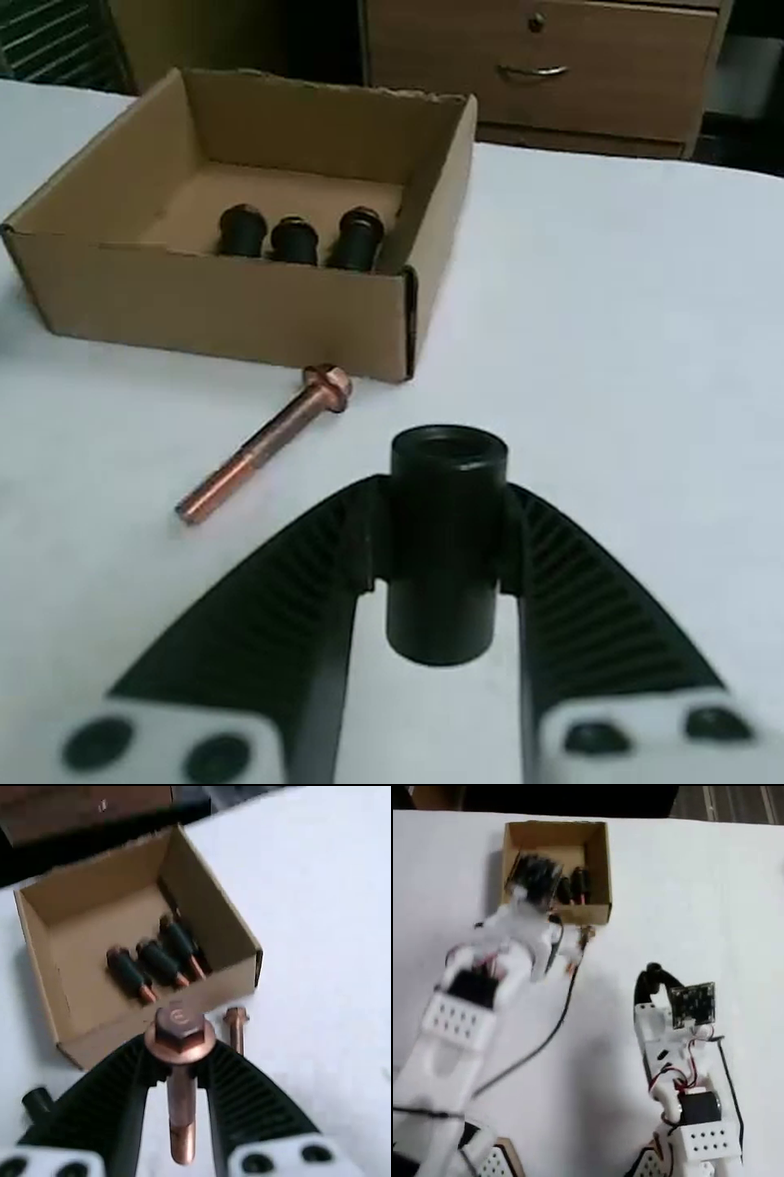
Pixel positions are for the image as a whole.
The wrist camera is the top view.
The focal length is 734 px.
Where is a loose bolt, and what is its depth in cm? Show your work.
Position in the image: (266, 444)
Edge pixels: (174, 508), (345, 374)
Span in pixels = sqrt((345 - 174)^2 + (508 - 374)^2) = 217 px
Actual span: about 7.3 cm
Depth = focal length * actual span / span in pixels = 734 * 7.3 / 217 = 24.7 cm
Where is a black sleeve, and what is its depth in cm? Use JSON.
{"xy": [444, 491], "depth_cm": 12.3}
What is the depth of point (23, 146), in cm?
41.7
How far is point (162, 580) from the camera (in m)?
0.220
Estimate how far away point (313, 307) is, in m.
0.265
